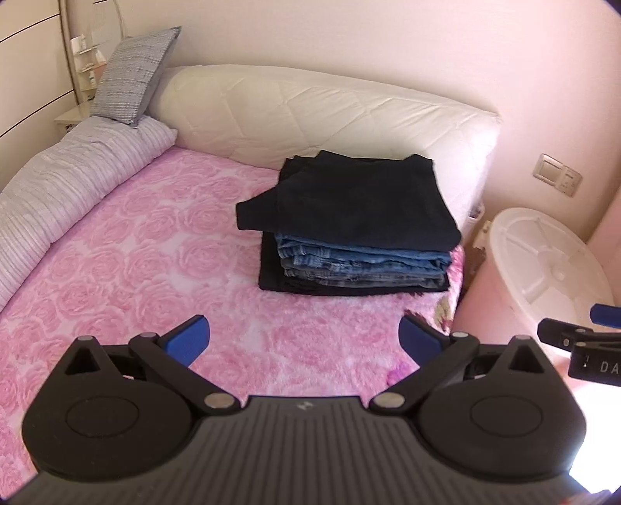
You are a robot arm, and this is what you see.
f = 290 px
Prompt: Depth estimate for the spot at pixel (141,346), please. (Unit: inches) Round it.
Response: approx. 3 inches

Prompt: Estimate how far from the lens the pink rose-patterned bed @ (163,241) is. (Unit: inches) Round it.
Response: approx. 25 inches

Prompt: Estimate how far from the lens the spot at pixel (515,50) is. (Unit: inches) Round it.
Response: approx. 18 inches

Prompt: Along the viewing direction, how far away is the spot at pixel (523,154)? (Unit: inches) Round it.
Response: approx. 24 inches

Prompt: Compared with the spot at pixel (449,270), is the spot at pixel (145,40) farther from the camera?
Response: yes

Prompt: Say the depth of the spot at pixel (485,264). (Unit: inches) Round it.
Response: approx. 26 inches

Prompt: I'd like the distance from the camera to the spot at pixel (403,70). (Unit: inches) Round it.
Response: approx. 26 inches

